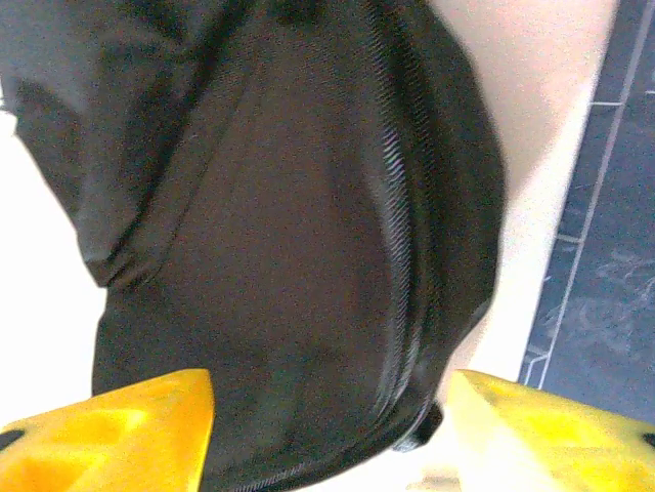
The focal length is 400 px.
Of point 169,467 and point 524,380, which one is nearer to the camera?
point 169,467

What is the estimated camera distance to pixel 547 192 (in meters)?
0.161

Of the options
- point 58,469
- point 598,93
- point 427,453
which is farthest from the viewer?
point 427,453

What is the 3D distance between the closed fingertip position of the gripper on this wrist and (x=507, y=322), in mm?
119

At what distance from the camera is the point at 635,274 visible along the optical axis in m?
0.140

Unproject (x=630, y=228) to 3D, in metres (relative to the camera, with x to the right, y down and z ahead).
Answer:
(0.107, -0.006, 0.139)

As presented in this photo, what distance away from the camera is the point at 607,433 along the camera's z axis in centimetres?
6.4

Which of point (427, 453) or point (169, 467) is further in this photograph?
point (427, 453)

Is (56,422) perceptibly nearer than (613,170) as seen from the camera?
Yes

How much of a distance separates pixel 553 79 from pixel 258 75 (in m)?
0.132

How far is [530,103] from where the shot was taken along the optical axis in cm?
15.9

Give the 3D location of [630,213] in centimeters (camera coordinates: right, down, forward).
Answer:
(10.6, -1.1, 13.8)

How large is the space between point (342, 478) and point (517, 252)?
19.4 cm

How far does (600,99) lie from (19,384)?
0.754 metres

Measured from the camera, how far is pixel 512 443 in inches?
2.50

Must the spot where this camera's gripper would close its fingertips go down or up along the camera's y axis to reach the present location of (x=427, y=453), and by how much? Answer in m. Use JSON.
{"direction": "down", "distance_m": 0.081}

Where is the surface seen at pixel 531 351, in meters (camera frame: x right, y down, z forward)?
(0.088, 0.045, 0.171)

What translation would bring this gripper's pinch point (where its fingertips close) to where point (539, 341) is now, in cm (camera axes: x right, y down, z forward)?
(8.9, 0.7, 7.4)

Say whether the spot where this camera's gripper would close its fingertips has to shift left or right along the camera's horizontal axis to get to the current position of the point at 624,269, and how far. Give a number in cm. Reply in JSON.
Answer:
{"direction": "right", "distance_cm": 10.6}

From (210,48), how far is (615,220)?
198mm

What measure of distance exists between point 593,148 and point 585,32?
0.042m

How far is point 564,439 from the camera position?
0.072 m

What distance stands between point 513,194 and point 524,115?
3.2 centimetres

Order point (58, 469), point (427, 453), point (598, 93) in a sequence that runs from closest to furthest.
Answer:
1. point (58, 469)
2. point (598, 93)
3. point (427, 453)

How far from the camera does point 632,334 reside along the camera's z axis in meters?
0.144

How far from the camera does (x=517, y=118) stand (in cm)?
16.4

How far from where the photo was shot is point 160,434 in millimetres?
68
